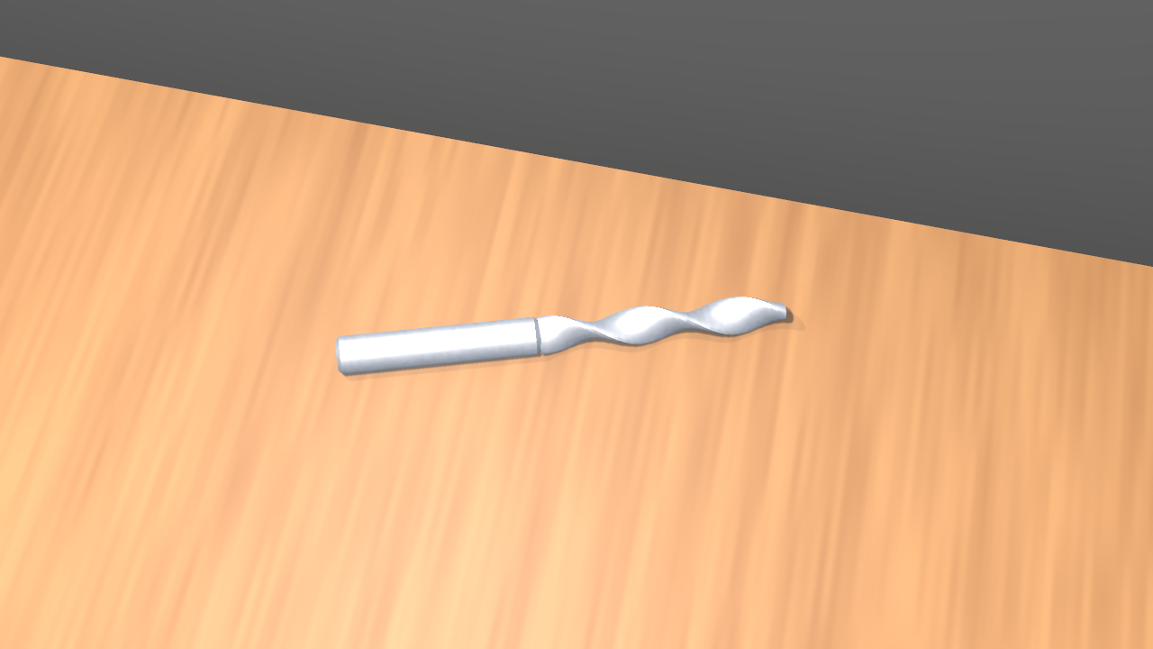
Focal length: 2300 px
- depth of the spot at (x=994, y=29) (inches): 14.9
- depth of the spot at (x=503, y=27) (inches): 16.0
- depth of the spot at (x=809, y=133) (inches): 16.1
